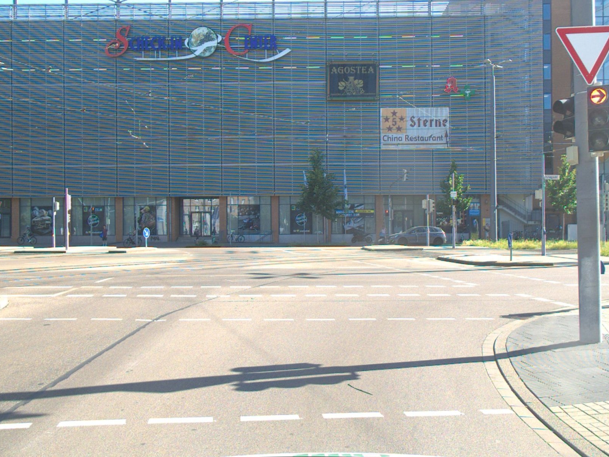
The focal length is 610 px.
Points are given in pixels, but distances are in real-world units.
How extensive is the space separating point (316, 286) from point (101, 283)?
5450mm

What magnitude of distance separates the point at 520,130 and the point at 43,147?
4958cm

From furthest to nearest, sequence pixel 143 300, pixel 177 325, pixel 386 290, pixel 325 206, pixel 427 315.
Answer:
pixel 325 206 → pixel 386 290 → pixel 143 300 → pixel 427 315 → pixel 177 325

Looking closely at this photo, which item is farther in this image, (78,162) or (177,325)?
(78,162)

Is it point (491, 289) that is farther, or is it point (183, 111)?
point (183, 111)

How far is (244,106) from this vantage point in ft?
206

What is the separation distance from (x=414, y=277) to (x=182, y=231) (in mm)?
50668

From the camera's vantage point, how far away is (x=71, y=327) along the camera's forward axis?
8843 millimetres

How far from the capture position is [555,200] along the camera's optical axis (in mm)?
54856

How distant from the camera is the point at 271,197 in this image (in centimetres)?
6315

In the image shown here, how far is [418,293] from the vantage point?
13.8 m

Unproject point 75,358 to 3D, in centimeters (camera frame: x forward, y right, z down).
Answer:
(701, -260, 141)

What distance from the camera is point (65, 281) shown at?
1605 cm

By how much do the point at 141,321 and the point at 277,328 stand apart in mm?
2200

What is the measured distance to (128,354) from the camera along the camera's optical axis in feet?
23.9

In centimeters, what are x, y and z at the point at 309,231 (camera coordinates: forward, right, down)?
(6315, 53, 32)

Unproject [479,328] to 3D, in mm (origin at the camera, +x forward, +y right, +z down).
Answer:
(9471, 2692, 1468)

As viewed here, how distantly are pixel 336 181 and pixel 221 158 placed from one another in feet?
39.3

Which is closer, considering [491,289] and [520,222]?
[491,289]

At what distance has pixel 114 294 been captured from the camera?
1303 cm

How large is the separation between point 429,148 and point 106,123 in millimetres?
33188

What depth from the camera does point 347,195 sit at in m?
63.1

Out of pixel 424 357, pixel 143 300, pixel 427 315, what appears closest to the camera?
pixel 424 357
